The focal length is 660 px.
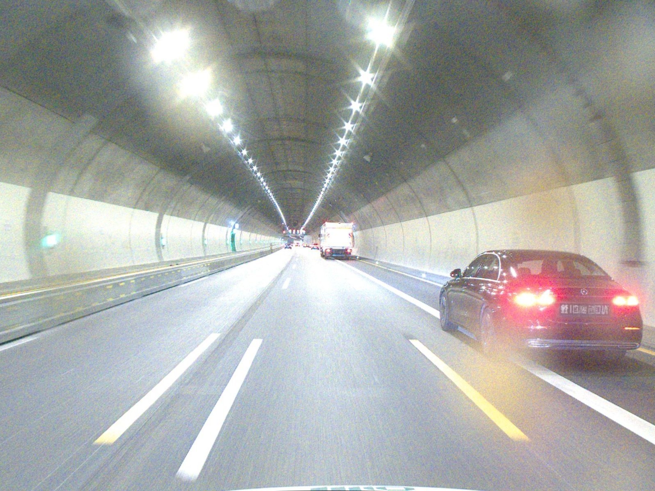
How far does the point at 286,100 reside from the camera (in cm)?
3224

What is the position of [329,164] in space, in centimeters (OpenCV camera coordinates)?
(15, -617, 5294)

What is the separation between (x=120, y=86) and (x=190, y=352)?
1618 centimetres

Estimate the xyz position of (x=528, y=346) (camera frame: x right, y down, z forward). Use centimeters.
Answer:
(235, 112, 771)

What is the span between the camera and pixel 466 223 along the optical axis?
28.9 meters

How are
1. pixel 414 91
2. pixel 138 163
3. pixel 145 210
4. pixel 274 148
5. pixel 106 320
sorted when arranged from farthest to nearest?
pixel 274 148
pixel 145 210
pixel 138 163
pixel 414 91
pixel 106 320

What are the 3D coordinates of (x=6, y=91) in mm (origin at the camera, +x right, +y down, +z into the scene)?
(-8615, -3940, 17737)

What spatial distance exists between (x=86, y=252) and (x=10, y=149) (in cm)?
985

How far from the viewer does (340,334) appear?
36.5ft

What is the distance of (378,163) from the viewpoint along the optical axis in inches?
1565

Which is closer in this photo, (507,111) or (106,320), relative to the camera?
(106,320)

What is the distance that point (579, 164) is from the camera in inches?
636

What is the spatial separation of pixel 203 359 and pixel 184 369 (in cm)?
64

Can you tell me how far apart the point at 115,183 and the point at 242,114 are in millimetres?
7530

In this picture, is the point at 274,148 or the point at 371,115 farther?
the point at 274,148

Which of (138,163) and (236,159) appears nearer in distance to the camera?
(138,163)

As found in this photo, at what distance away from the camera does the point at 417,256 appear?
1626 inches

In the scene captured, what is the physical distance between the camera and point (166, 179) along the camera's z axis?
3960cm

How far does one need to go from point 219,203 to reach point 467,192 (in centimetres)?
4033

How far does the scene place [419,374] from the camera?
7.91 metres

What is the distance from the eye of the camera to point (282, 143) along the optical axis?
4597 centimetres

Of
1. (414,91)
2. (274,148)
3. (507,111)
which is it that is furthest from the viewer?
(274,148)

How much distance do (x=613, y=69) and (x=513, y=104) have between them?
202 inches
